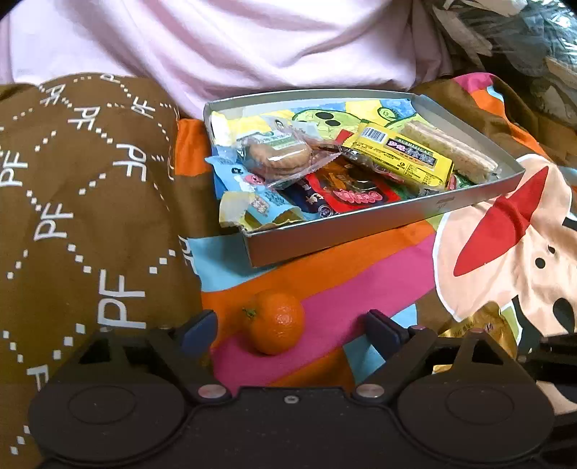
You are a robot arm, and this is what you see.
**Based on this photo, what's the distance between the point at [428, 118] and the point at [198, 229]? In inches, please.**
15.7 in

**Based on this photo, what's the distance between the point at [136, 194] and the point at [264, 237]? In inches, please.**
3.5 in

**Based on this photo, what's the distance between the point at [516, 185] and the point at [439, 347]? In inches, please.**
12.3 in

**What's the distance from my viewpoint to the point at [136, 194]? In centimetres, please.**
15.0 cm

